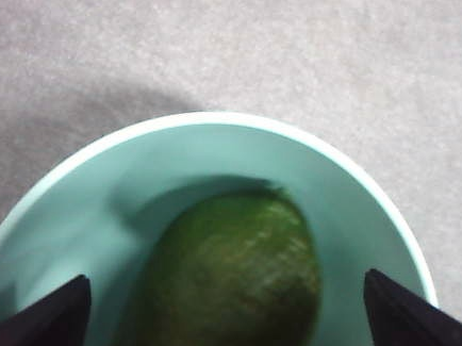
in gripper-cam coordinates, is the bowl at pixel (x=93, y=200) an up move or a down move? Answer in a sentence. Seen from the hand camera, aiming at the bowl calls for a shift up.
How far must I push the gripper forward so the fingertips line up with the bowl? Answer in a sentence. In the pointing direction, the distance still to close between the jaws and the bowl is 2.7 centimetres.
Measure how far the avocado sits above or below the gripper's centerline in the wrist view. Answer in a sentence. In the gripper frame, the vertical correction needed to align with the avocado is 0.6 centimetres down.
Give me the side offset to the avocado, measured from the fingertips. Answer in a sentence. The off-center distance of the avocado from the gripper centerline is 0.3 centimetres left.
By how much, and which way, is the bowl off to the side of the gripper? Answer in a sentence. Laterally, the bowl lies away from the gripper tips by 4.2 centimetres left.
